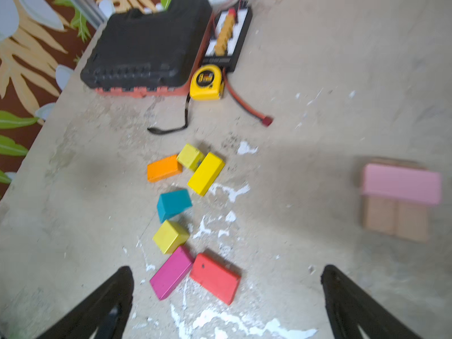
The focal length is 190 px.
If the wrist camera were rolled a half turn about its viewing axis before the shot, which side of the red brick at x=215, y=277 would the pink brick at x=401, y=183 appear on, left or right? Answer in JSON. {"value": "left"}
After rotating this photo by 360 degrees, is the pink brick at x=401, y=183 to the left or right of the red brick at x=215, y=277? Answer in JSON. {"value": "right"}
